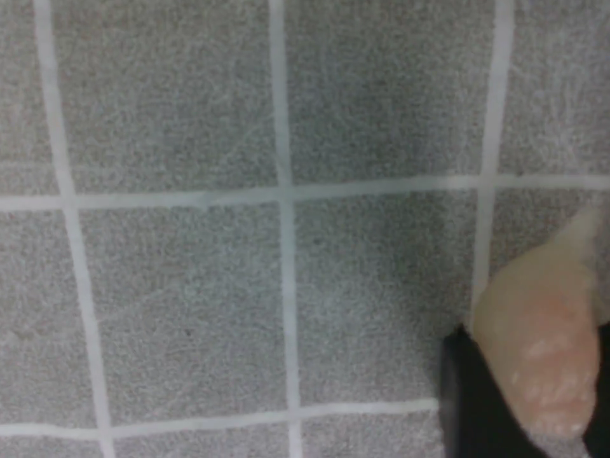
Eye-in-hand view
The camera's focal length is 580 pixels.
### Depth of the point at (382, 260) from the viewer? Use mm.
115 mm

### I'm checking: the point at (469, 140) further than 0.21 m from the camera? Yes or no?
no

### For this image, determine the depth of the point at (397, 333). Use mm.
119 mm

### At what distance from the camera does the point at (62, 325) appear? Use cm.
11.3 cm

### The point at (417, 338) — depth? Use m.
0.120 m

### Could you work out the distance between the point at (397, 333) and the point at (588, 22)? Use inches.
2.7 in

